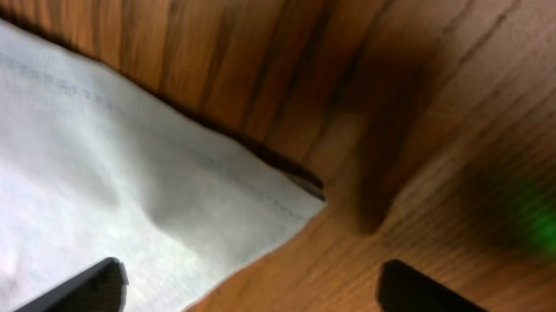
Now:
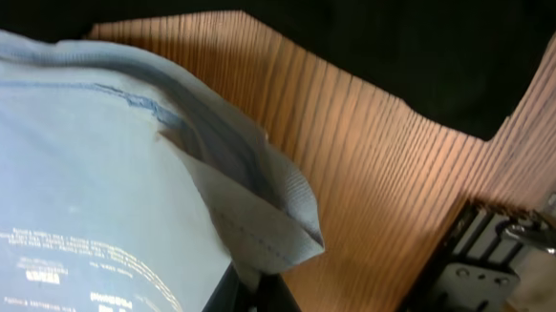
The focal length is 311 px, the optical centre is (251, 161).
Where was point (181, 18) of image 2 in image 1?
out of view
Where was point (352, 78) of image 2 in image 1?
out of view
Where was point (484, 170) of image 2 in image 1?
out of view
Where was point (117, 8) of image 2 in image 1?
out of view
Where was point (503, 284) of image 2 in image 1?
out of view
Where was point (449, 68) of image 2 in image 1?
out of view
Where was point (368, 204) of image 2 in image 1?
out of view
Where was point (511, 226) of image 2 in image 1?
out of view
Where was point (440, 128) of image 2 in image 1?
out of view
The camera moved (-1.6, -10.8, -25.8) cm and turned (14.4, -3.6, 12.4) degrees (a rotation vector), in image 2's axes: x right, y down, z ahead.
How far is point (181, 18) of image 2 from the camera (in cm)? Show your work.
Same point in image 1: out of view, so can't triangulate
Estimated depth ≈ 22.9 cm
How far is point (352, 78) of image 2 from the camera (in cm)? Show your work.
Same point in image 1: out of view, so can't triangulate
Estimated depth ≈ 23.8 cm
